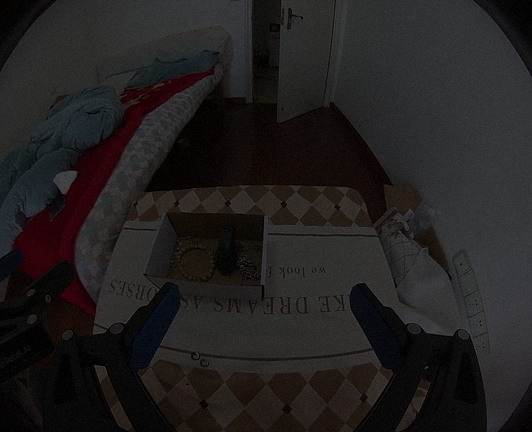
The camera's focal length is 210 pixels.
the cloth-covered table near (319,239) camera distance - 388 mm
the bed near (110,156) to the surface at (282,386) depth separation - 264 mm
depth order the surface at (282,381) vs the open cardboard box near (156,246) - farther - the open cardboard box near (156,246)
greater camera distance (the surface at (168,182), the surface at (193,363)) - the surface at (168,182)
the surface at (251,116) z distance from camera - 1744 mm
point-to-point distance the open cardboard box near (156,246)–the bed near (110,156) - 456 mm
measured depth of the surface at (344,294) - 320 mm
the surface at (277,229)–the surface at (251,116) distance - 1705 mm
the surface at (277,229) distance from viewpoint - 401 mm
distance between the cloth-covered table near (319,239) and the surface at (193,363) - 315 mm
